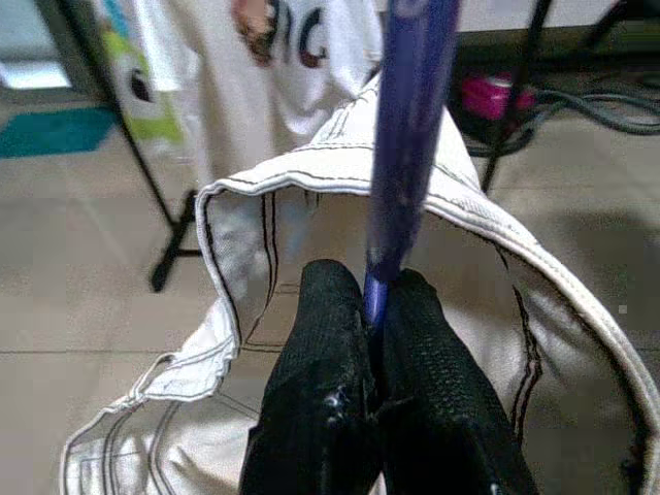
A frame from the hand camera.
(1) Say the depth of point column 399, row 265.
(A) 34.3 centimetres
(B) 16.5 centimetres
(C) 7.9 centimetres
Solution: C
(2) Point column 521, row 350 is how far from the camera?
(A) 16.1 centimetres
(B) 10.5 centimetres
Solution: B
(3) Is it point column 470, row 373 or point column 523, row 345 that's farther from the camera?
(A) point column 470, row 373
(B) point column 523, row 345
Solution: B
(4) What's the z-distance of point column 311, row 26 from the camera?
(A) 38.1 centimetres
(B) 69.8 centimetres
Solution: B
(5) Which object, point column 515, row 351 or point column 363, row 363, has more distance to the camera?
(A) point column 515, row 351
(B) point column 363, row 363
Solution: A
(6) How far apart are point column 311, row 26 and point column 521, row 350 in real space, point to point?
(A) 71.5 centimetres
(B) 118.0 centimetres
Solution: A
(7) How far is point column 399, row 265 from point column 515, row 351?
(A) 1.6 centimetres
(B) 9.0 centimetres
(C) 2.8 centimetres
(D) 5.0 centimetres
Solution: D
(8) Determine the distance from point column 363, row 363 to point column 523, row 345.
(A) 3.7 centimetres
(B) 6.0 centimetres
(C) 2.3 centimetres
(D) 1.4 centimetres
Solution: B
